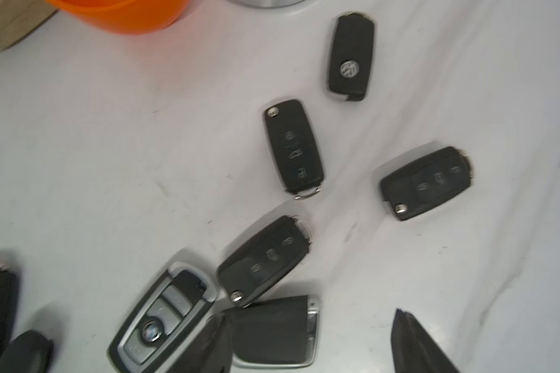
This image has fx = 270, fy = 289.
[request] Moving the chrome-framed key near (162, 321) away from the photo's centre by pushing: which side is the pusher on, right or left?
[reply] right
[request] Does a band rising from the image's bottom edge touch the black fob before it touches the chrome-framed key near (162, 321)?
[reply] no
[request] Is the chrome-framed key near (162, 321) closer to the right or left edge of the photo?
[reply] left
